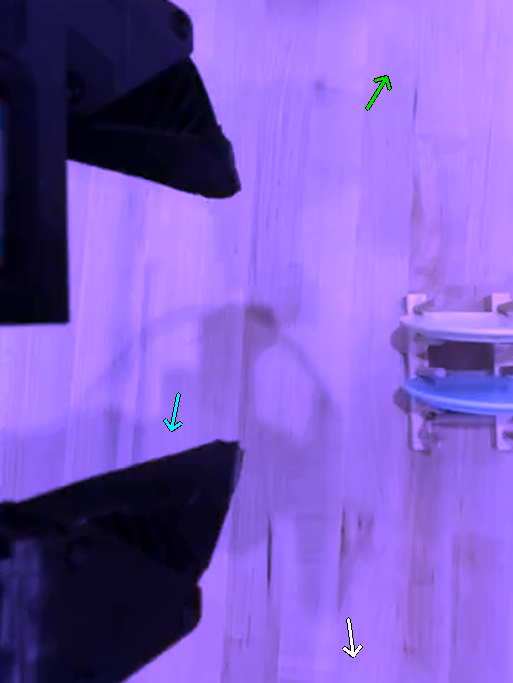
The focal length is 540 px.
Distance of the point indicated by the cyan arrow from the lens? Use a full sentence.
Seen from the camera, the point indicated by the cyan arrow lies at a depth of 46.3 cm.
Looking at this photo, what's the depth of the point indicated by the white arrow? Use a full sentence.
Seen from the camera, the point indicated by the white arrow lies at a depth of 44.9 cm.
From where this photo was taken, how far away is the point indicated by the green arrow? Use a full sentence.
Measured from the camera, the point indicated by the green arrow is 46.2 cm away.
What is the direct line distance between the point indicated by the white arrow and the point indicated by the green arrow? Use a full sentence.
The Euclidean distance from the point indicated by the white arrow to the point indicated by the green arrow measures 48.9 cm.
